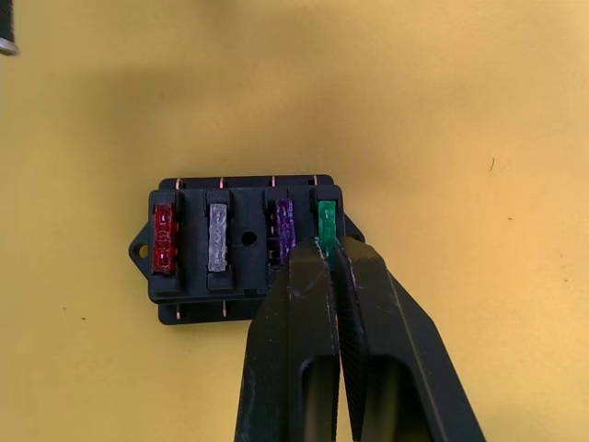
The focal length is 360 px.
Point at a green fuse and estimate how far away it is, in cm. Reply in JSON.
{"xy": [326, 218], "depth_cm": 11.1}
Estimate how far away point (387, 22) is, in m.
0.152
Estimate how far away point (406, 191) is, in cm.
13.9
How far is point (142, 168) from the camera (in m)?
0.133
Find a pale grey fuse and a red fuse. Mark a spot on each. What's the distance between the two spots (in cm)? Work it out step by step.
Pale grey fuse: pixel (219, 238), depth ≈ 11.3 cm
Red fuse: pixel (164, 239), depth ≈ 11.0 cm
Offset across the image ≈ 1.6 cm
Depth offset = 11.3 - 11.0 = 0.3 cm
Distance = sqrt(offset across the image^2 + depth offset^2) = sqrt(1.6^2 + 0.3^2) = 1.6 cm
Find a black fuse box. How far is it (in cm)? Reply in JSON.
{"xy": [243, 249], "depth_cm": 11.7}
